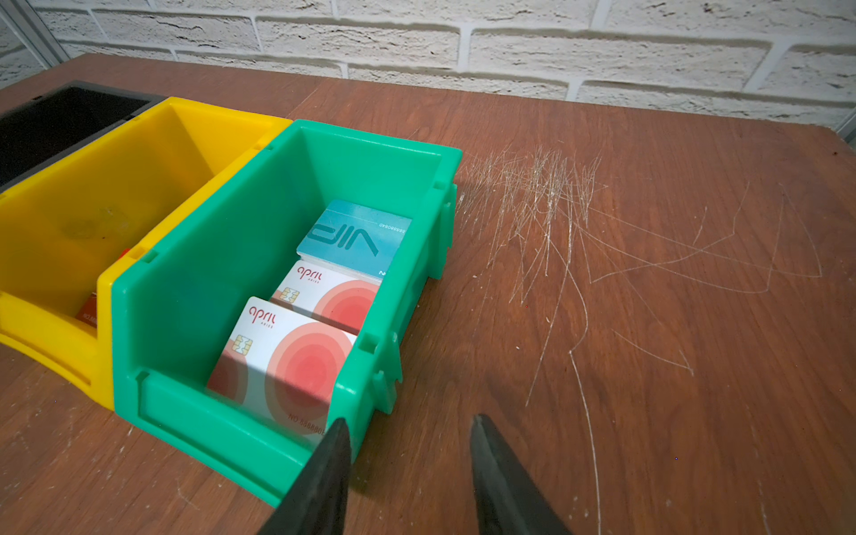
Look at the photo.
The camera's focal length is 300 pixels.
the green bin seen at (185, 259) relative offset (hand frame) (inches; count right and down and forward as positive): -4.3, -0.8, +2.9
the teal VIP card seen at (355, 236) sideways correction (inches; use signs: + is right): -1.5
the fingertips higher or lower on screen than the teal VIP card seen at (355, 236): lower
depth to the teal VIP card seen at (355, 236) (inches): 8.5
